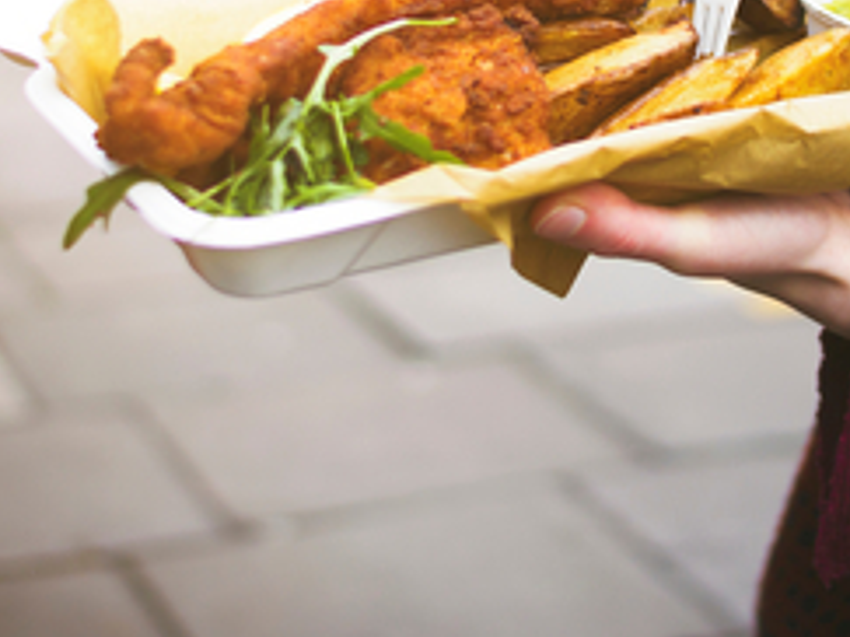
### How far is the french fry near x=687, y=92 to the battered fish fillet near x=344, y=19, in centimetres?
10.7 cm.

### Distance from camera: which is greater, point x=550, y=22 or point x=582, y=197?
Point x=550, y=22.

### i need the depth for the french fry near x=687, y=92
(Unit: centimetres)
78.6 cm.

